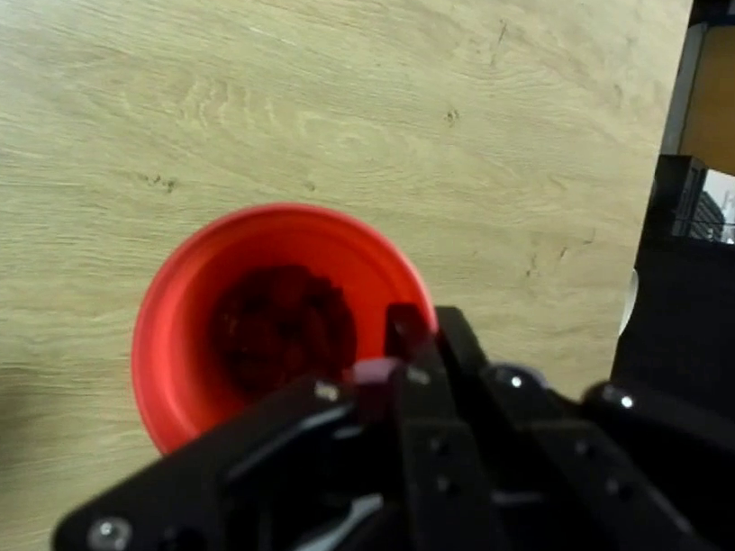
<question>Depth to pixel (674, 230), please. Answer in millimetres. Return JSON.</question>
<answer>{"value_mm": 1426}</answer>
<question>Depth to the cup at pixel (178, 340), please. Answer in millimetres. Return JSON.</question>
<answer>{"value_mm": 180}</answer>
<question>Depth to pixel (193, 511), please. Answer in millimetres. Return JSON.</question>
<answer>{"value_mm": 89}</answer>
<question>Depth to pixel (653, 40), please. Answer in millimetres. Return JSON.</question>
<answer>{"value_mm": 931}</answer>
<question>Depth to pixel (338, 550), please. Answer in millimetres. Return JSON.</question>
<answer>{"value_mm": 88}</answer>
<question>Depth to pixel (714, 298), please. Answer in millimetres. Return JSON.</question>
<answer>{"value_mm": 1245}</answer>
